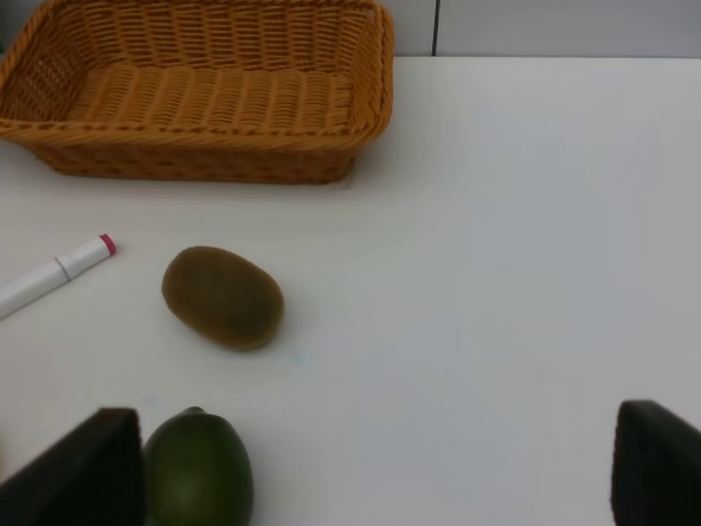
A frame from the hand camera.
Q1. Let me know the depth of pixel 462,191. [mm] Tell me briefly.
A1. From the viewpoint of this photo, pixel 462,191 is 548 mm away.

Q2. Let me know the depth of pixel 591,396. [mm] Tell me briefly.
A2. From the viewpoint of this photo, pixel 591,396 is 431 mm away.

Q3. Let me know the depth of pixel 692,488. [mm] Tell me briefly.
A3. From the viewpoint of this photo, pixel 692,488 is 93 mm away.

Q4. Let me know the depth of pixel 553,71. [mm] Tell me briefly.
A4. From the viewpoint of this photo, pixel 553,71 is 652 mm away.

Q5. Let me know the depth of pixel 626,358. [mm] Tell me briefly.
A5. From the viewpoint of this photo, pixel 626,358 is 449 mm away.

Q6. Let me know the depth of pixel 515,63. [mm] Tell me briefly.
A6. From the viewpoint of this photo, pixel 515,63 is 661 mm away.

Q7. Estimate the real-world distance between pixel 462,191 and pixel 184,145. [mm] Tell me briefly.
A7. Measured in 3D, the distance from pixel 462,191 to pixel 184,145 is 208 mm.

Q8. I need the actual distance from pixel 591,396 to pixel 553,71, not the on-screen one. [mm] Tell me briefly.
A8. A string stretched from pixel 591,396 to pixel 553,71 would measure 338 mm.

